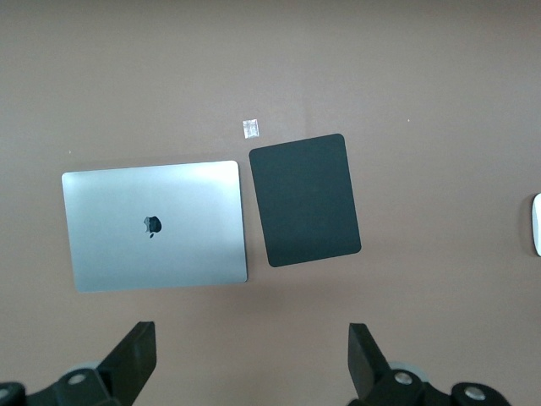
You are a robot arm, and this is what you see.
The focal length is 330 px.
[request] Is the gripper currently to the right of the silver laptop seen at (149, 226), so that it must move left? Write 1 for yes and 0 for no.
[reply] 1
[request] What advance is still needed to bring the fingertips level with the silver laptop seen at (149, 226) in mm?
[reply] about 396 mm
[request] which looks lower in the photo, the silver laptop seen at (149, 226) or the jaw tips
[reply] the jaw tips
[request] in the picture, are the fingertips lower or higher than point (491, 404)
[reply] higher
